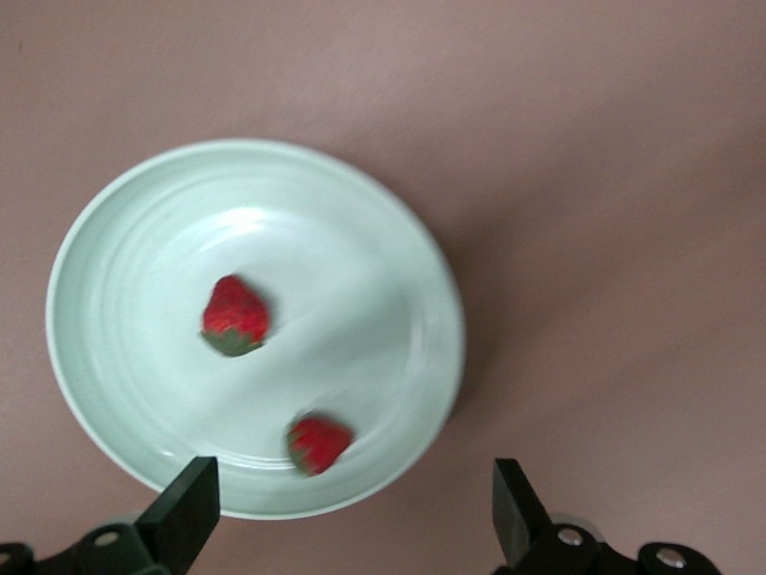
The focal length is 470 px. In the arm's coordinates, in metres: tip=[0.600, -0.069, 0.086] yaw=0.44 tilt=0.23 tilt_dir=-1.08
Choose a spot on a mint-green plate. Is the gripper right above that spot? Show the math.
Mint-green plate: at (395, 252)
Going straight down, the gripper lands at: (364, 360)
Offset right in the image ≈ 0.017 m
Offset up in the image ≈ 0.059 m
Image right, in the arm's axes = (cos(yaw), sin(yaw)) = (cos(0.44), sin(0.44)) = (0.905, 0.426)
Image up, in the arm's axes = (-sin(yaw), cos(yaw)) = (-0.426, 0.905)
Move = offset right × image right + offset up × image up = 0.017 × (0.905, 0.426) + 0.059 × (-0.426, 0.905) = (-0.010, 0.061) m
Goal = tip + move = (0.600, -0.069) + (-0.010, 0.061) = (0.590, -0.008) m
Length of the move = √((-0.010)² + 0.061²) = 0.062 m
Lined up (within 0.02 m)? 0.062 ≥ 0.02, so no
